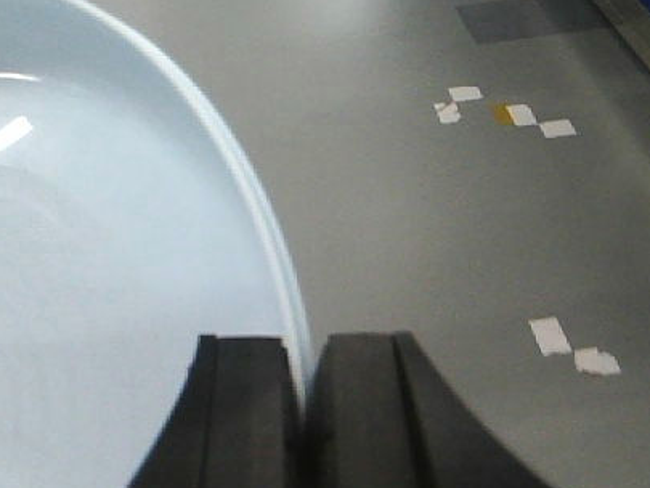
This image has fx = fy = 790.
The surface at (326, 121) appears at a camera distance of 1.727m.
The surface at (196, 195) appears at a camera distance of 0.172m.
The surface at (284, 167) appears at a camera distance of 1.631m.
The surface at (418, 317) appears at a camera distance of 1.375m.
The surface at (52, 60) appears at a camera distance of 0.180m.
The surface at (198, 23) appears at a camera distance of 2.017m.
